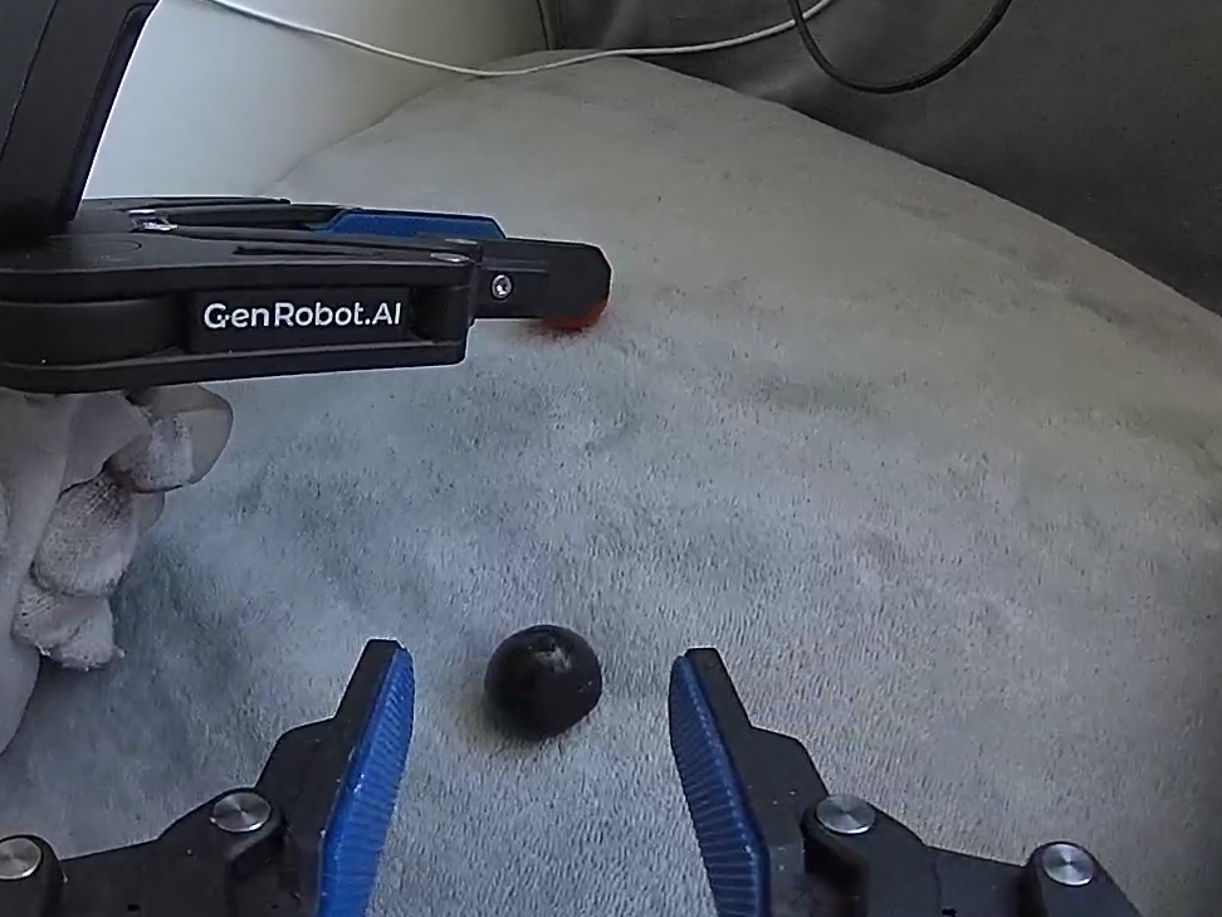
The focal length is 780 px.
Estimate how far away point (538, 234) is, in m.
0.262
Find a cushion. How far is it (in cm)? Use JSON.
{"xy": [969, 496], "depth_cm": 16.7}
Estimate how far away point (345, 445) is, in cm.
21.6
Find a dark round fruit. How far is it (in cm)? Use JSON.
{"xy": [543, 677], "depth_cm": 14.9}
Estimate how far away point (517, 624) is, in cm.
17.4
